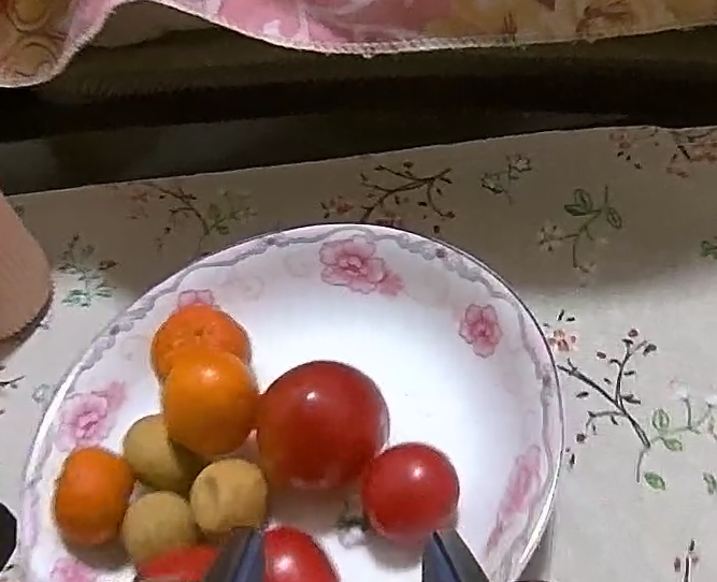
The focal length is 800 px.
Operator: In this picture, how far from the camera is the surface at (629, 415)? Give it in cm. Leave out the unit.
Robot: 25.2
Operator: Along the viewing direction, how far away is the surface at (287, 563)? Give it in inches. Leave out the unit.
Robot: 8.5
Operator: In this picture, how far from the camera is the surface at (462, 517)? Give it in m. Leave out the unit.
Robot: 0.234
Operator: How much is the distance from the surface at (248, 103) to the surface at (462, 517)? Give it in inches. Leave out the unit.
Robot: 7.7
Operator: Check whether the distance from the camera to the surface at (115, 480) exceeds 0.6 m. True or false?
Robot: false
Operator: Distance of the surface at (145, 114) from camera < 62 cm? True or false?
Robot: true
